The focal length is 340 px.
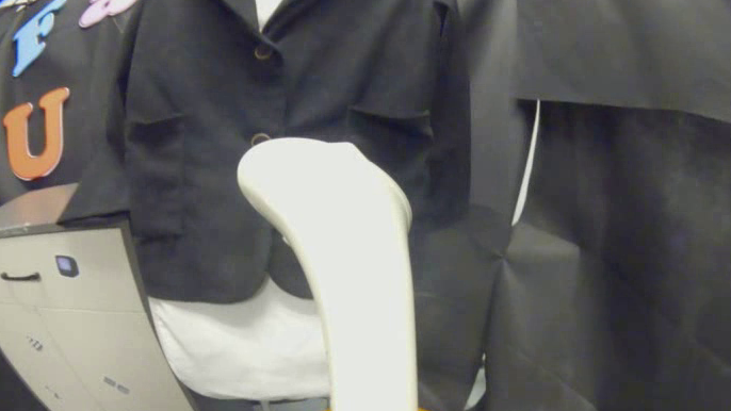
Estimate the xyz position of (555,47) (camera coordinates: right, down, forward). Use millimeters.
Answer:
(436, -477, 649)

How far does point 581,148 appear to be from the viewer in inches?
28.14

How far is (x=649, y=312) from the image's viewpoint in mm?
493

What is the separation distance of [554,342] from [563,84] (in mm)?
767

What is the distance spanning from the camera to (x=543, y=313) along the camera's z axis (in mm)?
817

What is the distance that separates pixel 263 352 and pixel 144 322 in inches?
8.23

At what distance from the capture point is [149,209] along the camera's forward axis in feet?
1.15

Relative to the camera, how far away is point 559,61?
2.111 ft

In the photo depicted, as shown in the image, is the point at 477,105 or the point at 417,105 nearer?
the point at 417,105

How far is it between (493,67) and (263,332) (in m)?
0.93

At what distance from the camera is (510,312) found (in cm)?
93.0

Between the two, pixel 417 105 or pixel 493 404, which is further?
pixel 493 404

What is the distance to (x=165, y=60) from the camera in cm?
32.3

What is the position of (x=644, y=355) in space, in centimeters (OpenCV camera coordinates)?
(60.3, 32.3, 48.0)

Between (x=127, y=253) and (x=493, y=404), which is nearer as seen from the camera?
(x=127, y=253)

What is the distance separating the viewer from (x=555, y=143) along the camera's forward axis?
80.9cm

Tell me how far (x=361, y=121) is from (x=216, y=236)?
0.22 meters

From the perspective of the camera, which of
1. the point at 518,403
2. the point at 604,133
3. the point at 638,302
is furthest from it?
the point at 518,403

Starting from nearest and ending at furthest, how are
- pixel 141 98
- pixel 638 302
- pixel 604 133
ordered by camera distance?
pixel 141 98 → pixel 638 302 → pixel 604 133

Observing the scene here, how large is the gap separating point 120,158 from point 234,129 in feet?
0.68

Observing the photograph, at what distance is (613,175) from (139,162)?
852mm

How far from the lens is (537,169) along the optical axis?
0.89 metres

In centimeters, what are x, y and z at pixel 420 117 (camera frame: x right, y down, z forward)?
(6.2, -12.1, 39.0)
